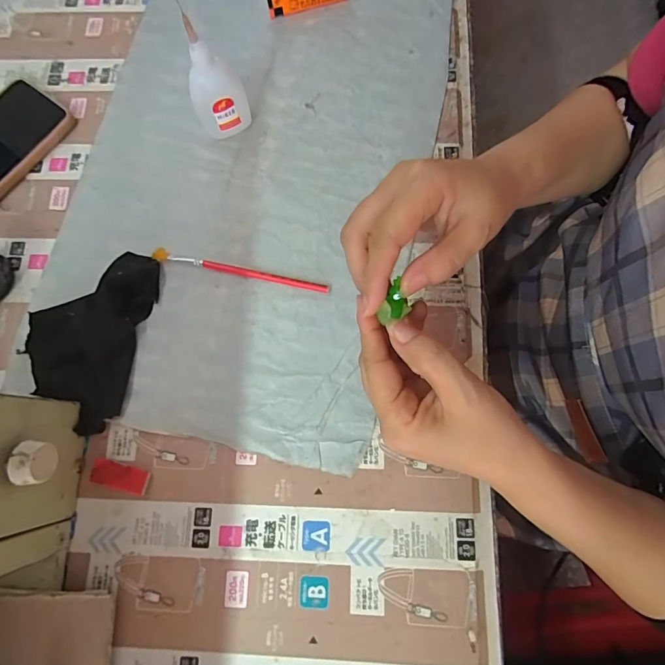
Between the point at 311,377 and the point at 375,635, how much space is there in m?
0.183

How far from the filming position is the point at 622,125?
299mm

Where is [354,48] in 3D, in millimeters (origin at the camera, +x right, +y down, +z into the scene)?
(21, -272, 398)

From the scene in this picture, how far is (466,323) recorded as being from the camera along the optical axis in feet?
1.088

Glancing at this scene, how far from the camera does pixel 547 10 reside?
1246 mm

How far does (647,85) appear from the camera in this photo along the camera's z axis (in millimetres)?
281

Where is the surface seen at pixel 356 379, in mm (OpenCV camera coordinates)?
(19, 37, 325)

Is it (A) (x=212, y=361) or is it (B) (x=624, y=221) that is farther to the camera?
(A) (x=212, y=361)

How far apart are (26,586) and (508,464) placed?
0.329 m

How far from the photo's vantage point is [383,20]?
1.327 ft

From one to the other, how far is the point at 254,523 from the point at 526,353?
0.925ft

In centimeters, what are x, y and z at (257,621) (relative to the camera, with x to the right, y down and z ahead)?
(-5.2, 20.2, 29.0)

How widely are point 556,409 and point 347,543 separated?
0.222m

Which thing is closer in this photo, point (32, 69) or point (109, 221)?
point (109, 221)

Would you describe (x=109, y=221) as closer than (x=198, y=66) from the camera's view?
No

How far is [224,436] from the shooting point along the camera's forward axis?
0.320m

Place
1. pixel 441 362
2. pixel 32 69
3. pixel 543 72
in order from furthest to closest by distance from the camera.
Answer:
pixel 543 72
pixel 32 69
pixel 441 362

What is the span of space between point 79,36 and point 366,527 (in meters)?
0.530

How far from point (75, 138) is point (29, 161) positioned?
0.046 metres

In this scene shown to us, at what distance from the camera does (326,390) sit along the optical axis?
324 millimetres

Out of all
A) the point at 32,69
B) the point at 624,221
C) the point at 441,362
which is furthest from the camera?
the point at 32,69

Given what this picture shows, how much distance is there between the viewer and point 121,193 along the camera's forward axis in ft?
1.214

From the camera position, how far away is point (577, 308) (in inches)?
13.64
